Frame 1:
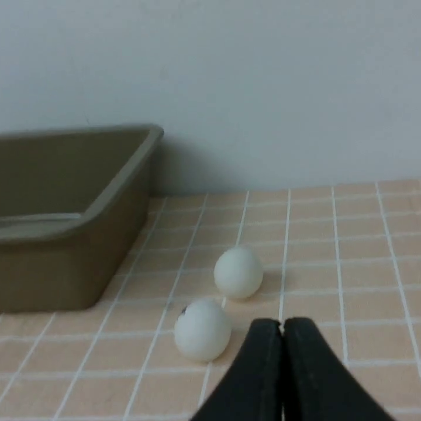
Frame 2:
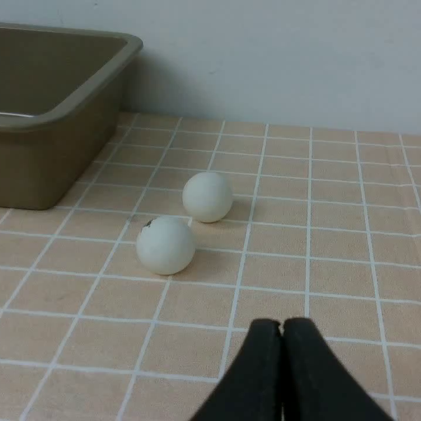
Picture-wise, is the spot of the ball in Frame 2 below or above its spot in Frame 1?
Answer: above
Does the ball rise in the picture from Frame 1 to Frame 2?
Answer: yes
